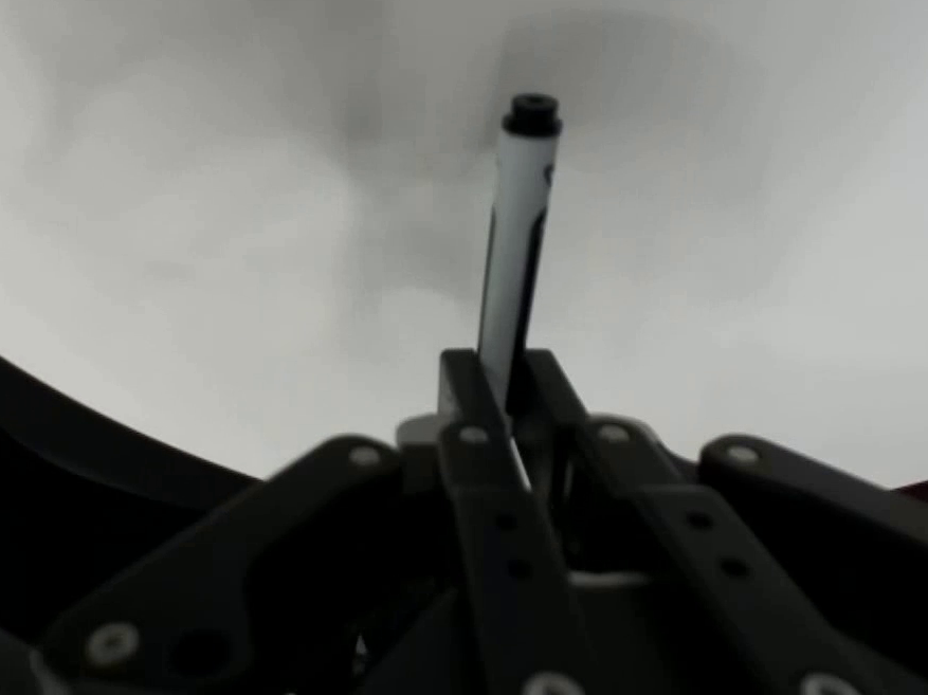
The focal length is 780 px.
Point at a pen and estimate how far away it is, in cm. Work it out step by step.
Pixel: (519, 220)
Edges: (487, 244), (539, 252)
Size in the image = sqrt((539 - 487)^2 + (252 - 244)^2) = 53 px
True size: about 1.0 cm
Distance = focal length * true size / size in the image = 780 * 1.0 / 53 = 14.7 cm
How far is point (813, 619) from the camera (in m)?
0.079
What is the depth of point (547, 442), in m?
0.142
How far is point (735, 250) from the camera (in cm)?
25.7
